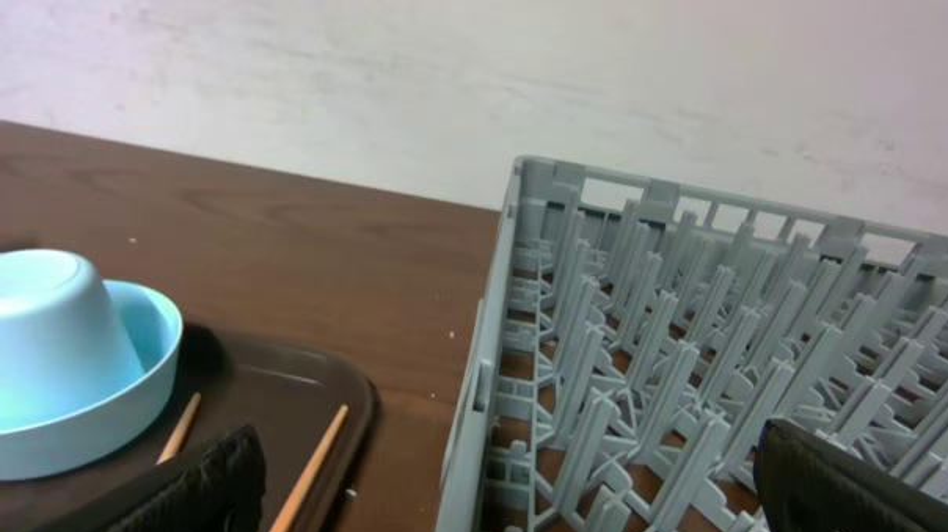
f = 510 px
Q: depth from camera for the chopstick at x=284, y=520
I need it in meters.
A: 0.242
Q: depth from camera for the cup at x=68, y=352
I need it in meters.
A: 0.234
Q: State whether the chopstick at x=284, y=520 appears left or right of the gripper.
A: left
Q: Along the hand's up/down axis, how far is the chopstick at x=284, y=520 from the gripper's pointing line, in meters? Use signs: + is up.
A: -0.134
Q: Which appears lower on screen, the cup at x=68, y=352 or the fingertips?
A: the fingertips
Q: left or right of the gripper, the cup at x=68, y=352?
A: left
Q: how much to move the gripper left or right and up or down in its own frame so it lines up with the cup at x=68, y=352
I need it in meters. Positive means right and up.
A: -0.200, -0.057
